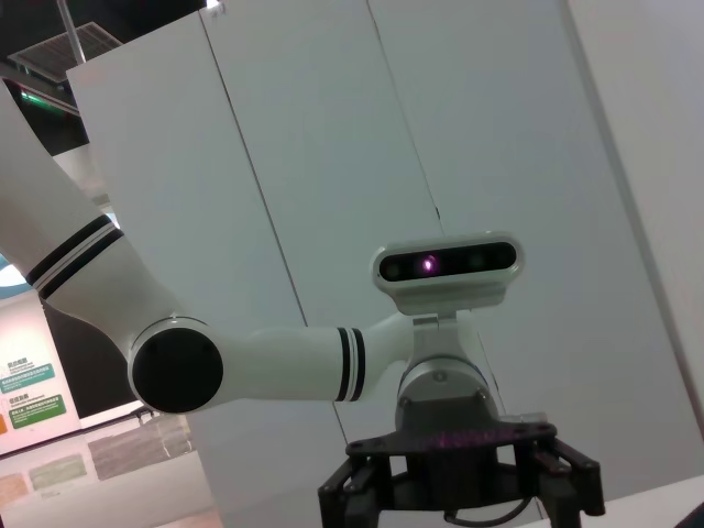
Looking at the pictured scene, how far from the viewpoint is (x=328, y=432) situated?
4.895ft

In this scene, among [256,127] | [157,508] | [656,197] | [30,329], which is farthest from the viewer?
[30,329]

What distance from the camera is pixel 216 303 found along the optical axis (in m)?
1.492

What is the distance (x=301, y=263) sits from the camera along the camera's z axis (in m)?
1.428

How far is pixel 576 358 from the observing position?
52.45 inches

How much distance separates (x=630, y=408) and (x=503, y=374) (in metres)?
0.251

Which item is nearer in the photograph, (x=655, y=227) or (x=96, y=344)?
(x=655, y=227)

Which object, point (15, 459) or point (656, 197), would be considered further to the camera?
point (15, 459)

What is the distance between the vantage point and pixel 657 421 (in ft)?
4.334

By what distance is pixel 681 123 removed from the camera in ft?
3.143

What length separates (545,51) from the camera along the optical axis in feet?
4.179

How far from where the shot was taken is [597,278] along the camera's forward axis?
4.256 feet

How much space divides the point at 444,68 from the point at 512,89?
0.137 m

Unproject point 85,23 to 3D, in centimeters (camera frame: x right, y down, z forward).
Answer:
(-156.0, -138.9, 382.9)

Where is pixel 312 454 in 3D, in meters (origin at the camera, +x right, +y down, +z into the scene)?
(-0.105, 0.423, 1.508)

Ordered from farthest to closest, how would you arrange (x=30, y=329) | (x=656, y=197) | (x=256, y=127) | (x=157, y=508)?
(x=30, y=329), (x=157, y=508), (x=256, y=127), (x=656, y=197)

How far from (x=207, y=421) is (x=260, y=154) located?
2.058 ft

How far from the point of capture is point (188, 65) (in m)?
1.438

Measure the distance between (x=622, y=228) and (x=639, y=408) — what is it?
36.0cm

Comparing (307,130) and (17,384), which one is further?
(17,384)

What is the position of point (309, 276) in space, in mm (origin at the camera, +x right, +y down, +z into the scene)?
(-107, 20, 1429)

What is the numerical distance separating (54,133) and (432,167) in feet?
16.249

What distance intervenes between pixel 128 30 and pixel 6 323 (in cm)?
263.1
